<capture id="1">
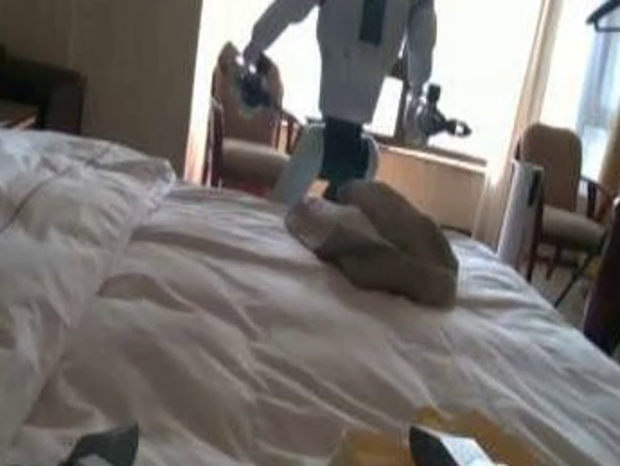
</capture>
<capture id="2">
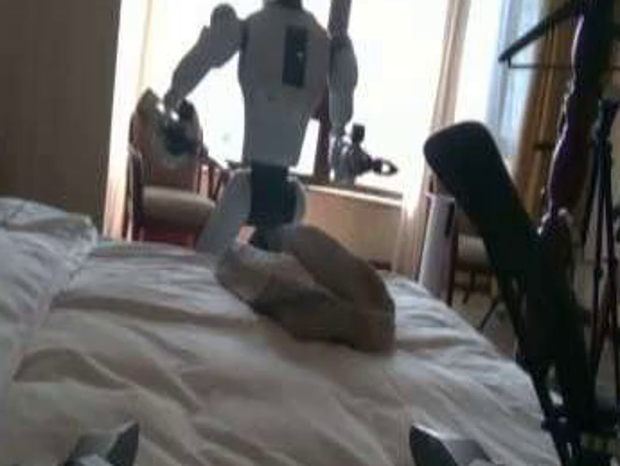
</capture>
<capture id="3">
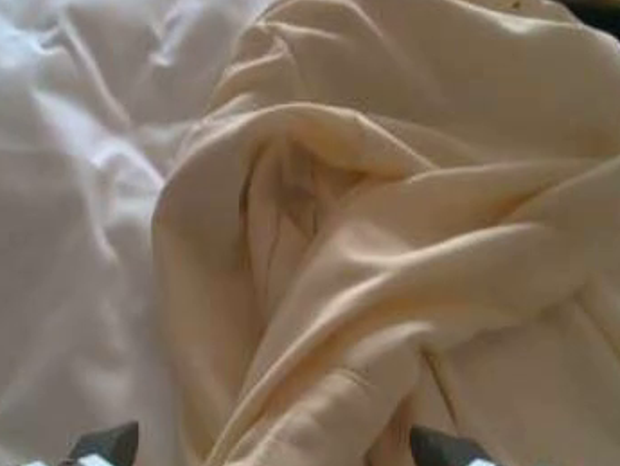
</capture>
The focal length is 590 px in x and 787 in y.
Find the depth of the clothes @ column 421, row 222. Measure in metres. 0.32 meters.
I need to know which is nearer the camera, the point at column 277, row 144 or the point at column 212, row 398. Pretty sure it's the point at column 212, row 398.
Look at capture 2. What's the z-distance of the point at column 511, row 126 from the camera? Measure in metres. 5.10 meters from the camera.
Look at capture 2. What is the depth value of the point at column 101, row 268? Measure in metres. I'd estimate 1.32 meters.
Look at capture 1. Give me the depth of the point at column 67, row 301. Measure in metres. It's about 0.82 meters away.
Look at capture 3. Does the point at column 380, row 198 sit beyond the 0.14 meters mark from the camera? yes
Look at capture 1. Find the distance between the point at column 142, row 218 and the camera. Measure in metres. Maybe 1.28 meters.
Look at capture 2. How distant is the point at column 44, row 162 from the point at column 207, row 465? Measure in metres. Close to 2.80 meters.
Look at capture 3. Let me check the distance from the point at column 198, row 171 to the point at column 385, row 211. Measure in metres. I'd say 0.10 meters.
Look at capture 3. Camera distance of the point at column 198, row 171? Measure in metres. That's 0.31 meters.
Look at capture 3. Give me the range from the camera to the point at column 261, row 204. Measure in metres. 0.31 meters from the camera.
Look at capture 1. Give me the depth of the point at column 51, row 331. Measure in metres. Its depth is about 0.75 meters.
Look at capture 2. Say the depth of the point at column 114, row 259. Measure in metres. Roughly 1.43 meters from the viewpoint.
